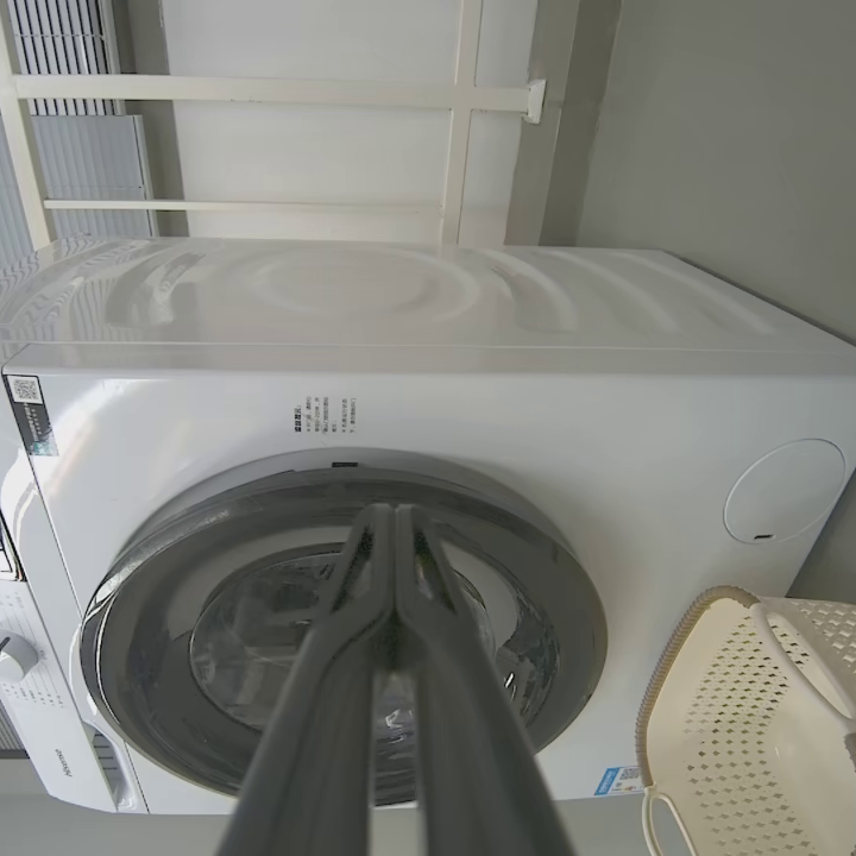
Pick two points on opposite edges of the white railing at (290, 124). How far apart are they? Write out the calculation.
Actual size ≈ 77.4 cm
Edge pixels: (4, 124), (470, 124)
Size in pixels = 470 − 4 = 466 px
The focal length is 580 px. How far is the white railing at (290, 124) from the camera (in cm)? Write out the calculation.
Distance = focal length × actual size / size in pixels = 580 × 77.4 / 466 = 96.3 cm
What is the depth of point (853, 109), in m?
0.49
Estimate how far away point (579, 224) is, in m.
1.09
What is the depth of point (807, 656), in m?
0.40
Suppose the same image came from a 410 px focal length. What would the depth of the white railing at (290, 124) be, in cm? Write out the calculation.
Distance = focal length × actual size / size in pixels = 410 × 77.4 / 466 = 68.1 cm
